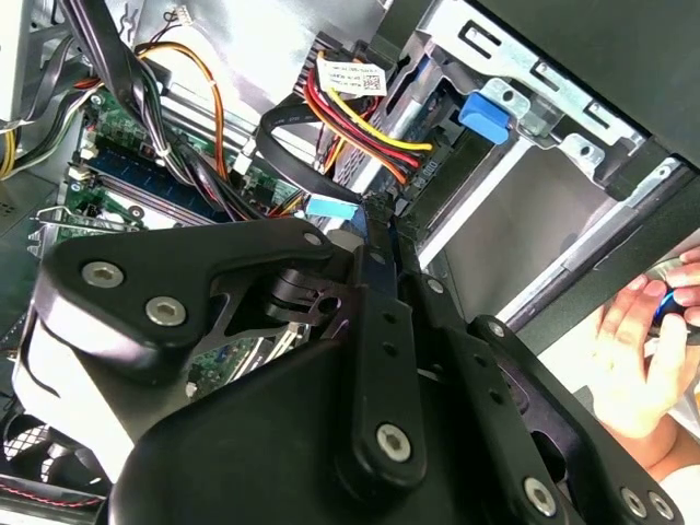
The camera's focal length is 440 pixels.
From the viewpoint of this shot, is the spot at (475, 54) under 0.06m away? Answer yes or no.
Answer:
No.
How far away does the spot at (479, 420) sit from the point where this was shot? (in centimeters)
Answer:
Somewhere near 8cm.
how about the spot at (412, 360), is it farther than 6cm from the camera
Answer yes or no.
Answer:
Yes.
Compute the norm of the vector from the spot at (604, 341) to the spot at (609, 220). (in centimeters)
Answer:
They're about 29cm apart.
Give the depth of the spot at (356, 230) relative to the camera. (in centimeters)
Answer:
Its depth is about 14cm.
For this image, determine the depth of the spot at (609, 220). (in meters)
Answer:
Estimated at 0.16m.
